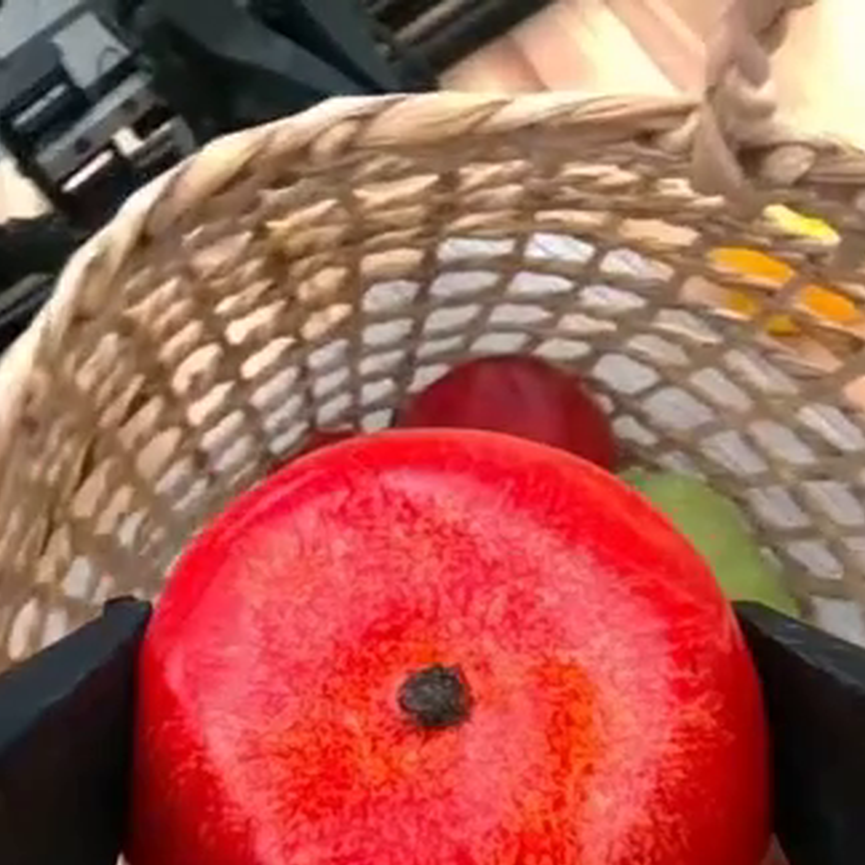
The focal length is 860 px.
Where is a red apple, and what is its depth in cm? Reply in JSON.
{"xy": [455, 719], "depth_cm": 8.1}
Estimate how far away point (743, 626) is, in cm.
9.9
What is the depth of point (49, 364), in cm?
18.1
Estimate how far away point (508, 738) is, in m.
0.080
